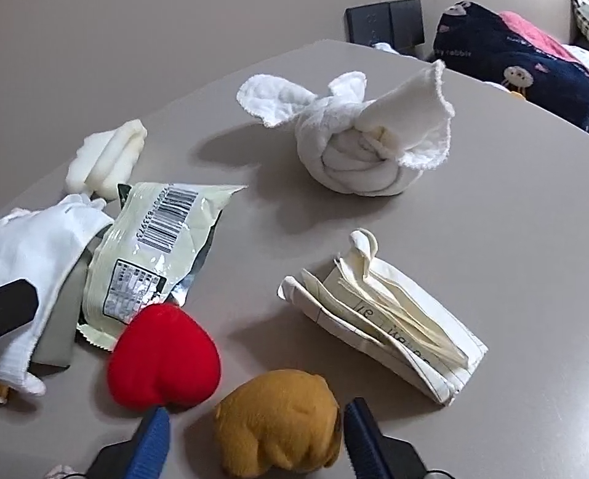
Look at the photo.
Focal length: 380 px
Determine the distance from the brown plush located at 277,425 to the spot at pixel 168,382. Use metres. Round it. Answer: 0.05
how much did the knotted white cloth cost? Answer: can't tell from the photo
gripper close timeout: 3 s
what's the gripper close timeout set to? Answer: The gripper close timeout is 3 s.
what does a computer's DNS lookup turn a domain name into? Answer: an IP address
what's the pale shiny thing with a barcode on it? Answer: a sealed packet
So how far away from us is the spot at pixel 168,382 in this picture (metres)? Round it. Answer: 0.13
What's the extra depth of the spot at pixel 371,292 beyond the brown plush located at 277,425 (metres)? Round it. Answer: 0.04
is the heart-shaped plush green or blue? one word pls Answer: Red
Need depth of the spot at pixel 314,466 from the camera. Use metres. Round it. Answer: 0.10
